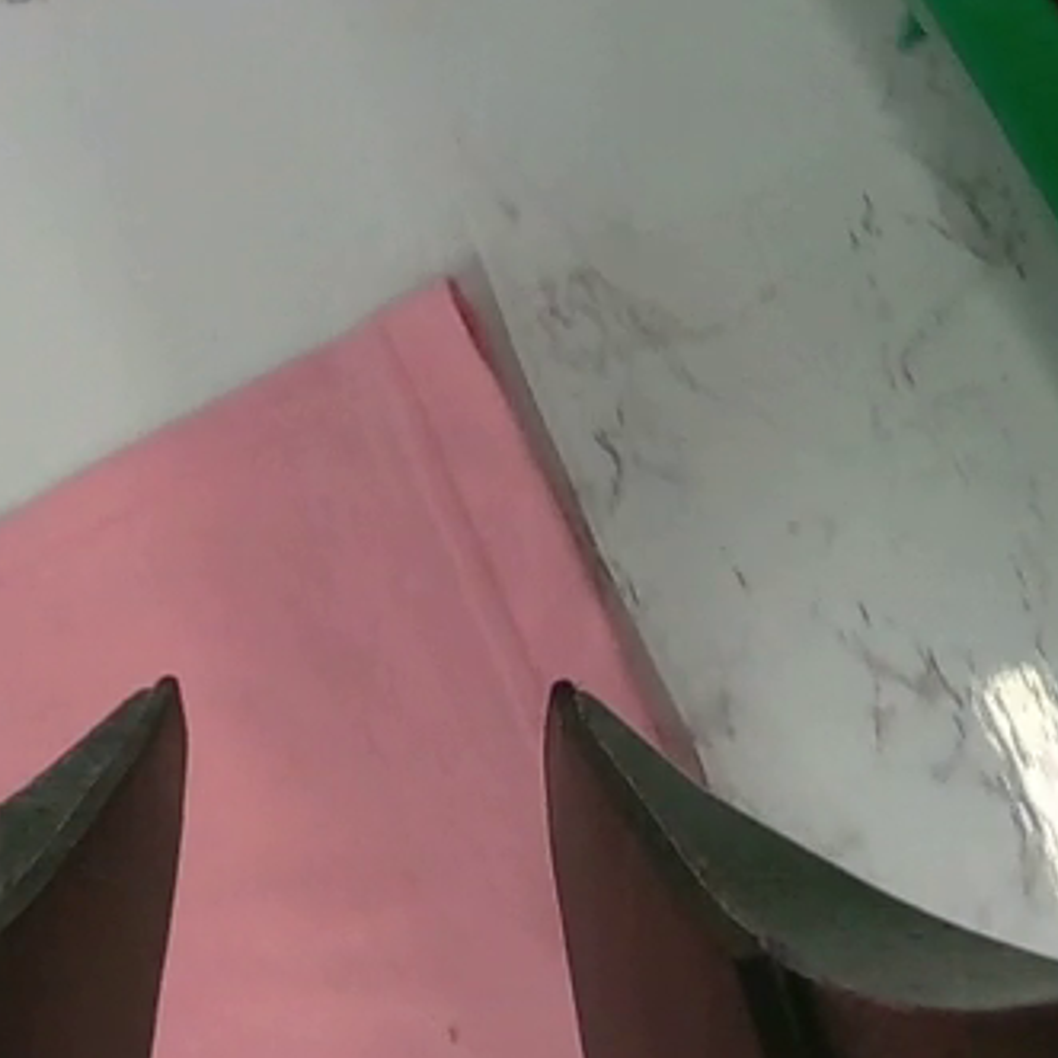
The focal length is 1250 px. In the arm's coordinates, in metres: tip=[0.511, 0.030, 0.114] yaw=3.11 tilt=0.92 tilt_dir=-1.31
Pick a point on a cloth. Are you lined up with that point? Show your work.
Cloth: at (343, 554)
Where the gripper would land if lowered vertically: (541, 661)
Gap right in the picture ~ -0.041 m
Gap up in the picture ~ 0.021 m
Picture right, in the arm's axes = (cos(yaw), sin(yaw)) = (cos(3.11), sin(3.11)) = (-1.000, 0.032)
Picture up, in the arm's axes = (-sin(yaw), cos(yaw)) = (-0.032, -1.000)
Move = gap right * picture right + gap up * picture up = -0.041 * (-1.000, 0.032) + 0.021 * (-0.032, -1.000) = (0.040, -0.022) m
Goal = tip + move = (0.511, 0.030) + (0.040, -0.022) = (0.551, 0.008) m
Distance to move = sqrt(0.040**2 + (-0.022)**2) = 0.046 m
Lined up (within 0.02 m)? 0.046 >= 0.02, so no
